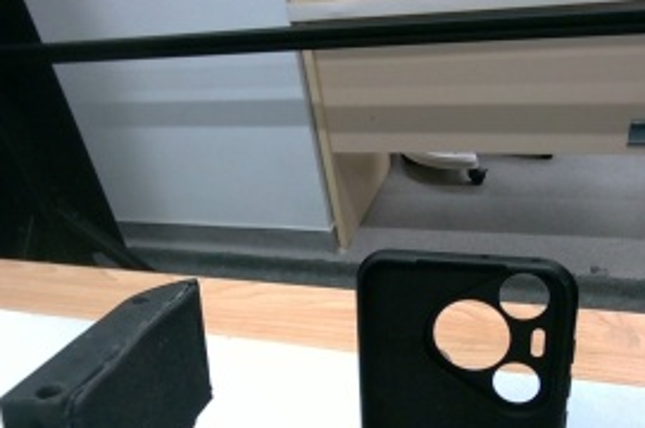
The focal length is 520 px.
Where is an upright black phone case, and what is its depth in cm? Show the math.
Pixel: (462, 400)
Edges: (362, 401), (565, 401)
Size in the image = 565 − 362 = 203 px
True size ≈ 7.8 cm
Distance from the camera = focal length × true size ÷ size in the image = 520 × 7.8 ÷ 203 = 20.0 cm
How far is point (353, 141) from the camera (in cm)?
145.6
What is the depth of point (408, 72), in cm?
129.8
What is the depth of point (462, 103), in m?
1.309
